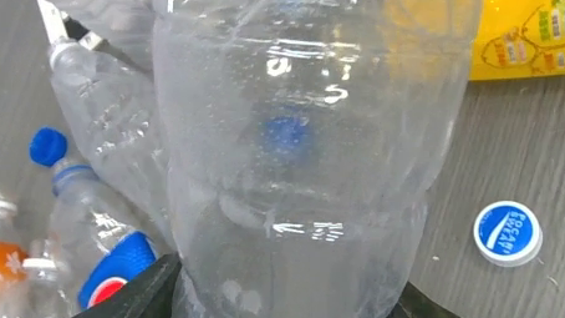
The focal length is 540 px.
1. How broad is the blue-and-white bottle cap at (509, 233)?
Approx. 0.032 m
2. Which has the larger depth value, the blue-and-white bottle cap at (509, 233) or the blue-topped cap at (47, 149)?
The blue-topped cap
3. I need the actual distance from the blue-topped cap at (47, 149) to the blue-and-white bottle cap at (509, 233), not the on-screen one.
Approx. 0.350 m
